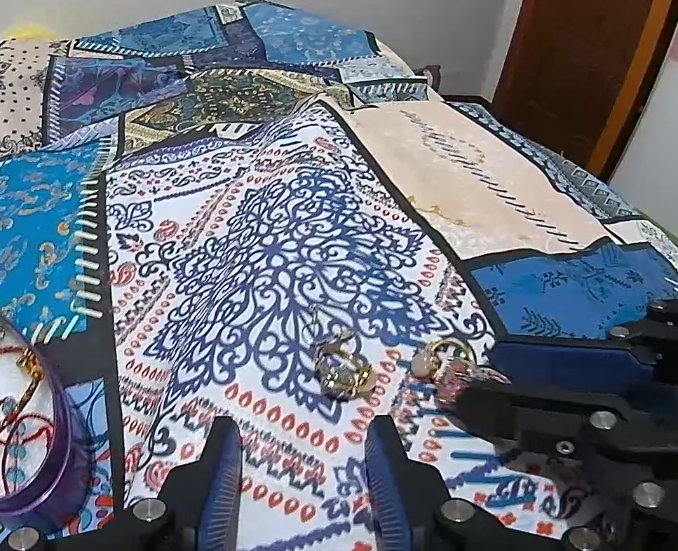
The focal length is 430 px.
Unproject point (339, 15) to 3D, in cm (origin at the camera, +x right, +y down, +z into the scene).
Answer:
(2.2, -102.5, 147.5)

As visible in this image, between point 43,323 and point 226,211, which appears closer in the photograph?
point 43,323

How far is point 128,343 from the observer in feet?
0.59

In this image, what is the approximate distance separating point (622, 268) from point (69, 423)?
0.28 metres

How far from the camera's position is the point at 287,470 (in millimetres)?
116

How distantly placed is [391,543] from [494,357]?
0.09m

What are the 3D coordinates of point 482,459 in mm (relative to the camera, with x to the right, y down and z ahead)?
(45, 55, 119)

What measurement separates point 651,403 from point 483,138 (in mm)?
295

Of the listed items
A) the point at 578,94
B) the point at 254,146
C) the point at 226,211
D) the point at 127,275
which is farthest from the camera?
the point at 578,94

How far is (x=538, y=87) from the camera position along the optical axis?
5.861ft

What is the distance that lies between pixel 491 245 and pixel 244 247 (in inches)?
4.63

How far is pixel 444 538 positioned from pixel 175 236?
214mm

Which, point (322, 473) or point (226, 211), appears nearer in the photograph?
point (322, 473)

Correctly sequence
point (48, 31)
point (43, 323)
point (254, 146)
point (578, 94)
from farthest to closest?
1. point (578, 94)
2. point (48, 31)
3. point (254, 146)
4. point (43, 323)

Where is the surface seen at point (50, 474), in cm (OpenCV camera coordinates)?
(-9.5, 6.4, 10.7)

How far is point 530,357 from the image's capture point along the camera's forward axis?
0.14 meters

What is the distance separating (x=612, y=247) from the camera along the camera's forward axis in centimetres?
23.3

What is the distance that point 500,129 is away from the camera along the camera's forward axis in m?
0.38

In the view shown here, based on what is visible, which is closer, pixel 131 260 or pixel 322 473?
pixel 322 473

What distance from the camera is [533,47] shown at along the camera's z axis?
1732 mm

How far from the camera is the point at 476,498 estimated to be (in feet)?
0.35

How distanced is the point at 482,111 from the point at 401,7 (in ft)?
4.80

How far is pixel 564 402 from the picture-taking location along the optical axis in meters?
0.10
